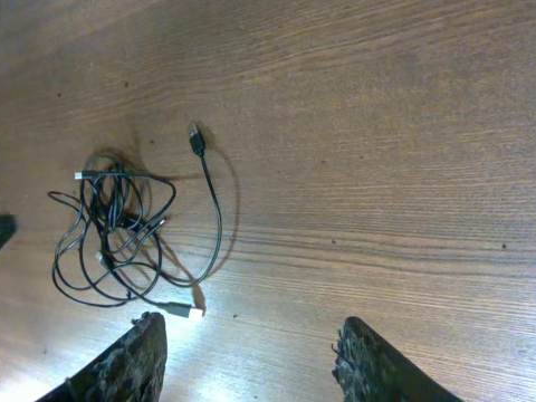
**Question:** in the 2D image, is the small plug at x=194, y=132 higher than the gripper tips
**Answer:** yes

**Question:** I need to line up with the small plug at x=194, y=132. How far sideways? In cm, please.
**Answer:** left 6.6 cm

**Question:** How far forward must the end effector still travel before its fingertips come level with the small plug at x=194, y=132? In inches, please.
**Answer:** 11.6 in

